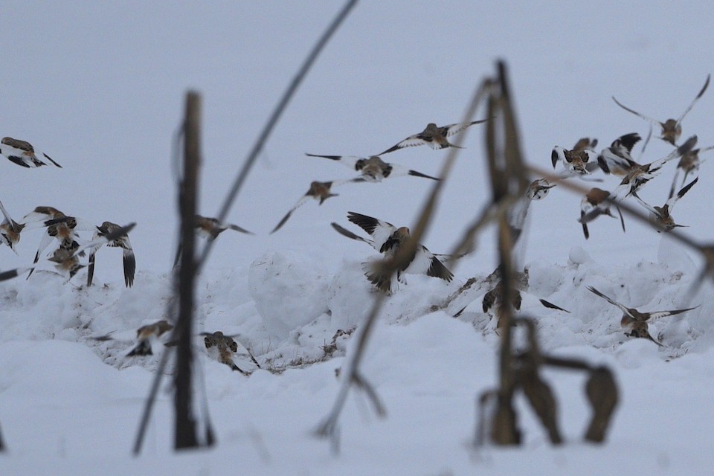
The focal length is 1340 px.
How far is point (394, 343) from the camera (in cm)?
289.7
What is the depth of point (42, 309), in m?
4.844
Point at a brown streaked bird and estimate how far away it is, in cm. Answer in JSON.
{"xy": [372, 168], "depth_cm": 301.6}
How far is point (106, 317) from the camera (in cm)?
473.0
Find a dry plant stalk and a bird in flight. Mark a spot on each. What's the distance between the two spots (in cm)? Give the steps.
Dry plant stalk: at (389, 270), depth ~ 178.4 cm
Bird in flight: at (23, 154), depth ~ 368.6 cm
Offset in the image plane ~ 90.3 cm
Depth offset = 368.6 - 178.4 = 190.2 cm
Total distance = sqrt(offset in the image plane**2 + depth offset**2) = sqrt(90.3**2 + 190.2**2) = 210.5 cm
